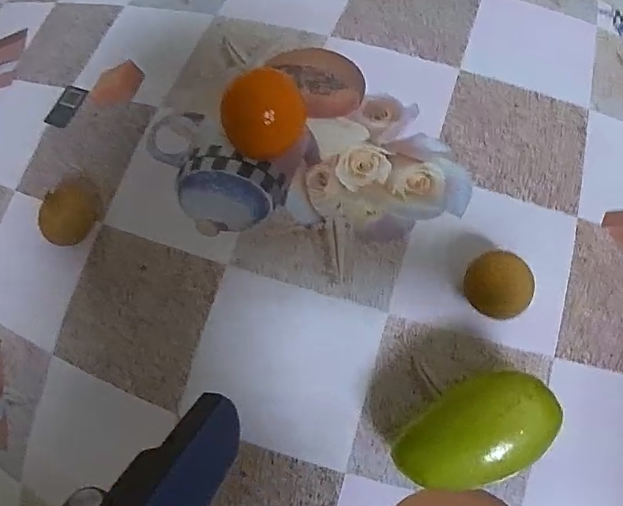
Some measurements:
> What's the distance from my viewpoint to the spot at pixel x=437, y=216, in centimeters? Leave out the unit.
18.8
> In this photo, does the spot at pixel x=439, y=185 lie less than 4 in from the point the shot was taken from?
No
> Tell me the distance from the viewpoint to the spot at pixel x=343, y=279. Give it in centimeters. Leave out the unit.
18.4
